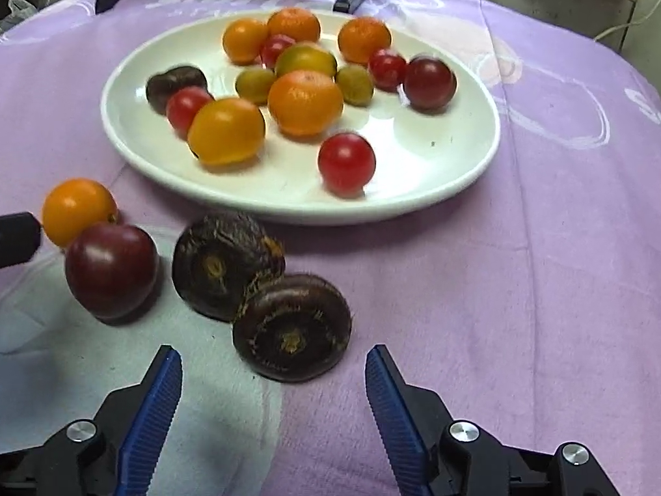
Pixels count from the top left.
1. Set the gripper width for the round orange tomato at (227, 133): how wide is it?
4.2 cm, roughly.
2. Looking at this photo, what's the depth of the dark red tomato at (346, 159)?
Close to 18.8 cm.
3. teleop here, will the dark red tomato at (346, 159) fit between the pads at 5 cm open?
Yes
4. Tell me the distance between the dark red tomato at (346, 159) and the round orange tomato at (227, 133).
~6.2 cm
5. What depth does the camera see the round orange tomato at (227, 133) at?
19.8 cm.
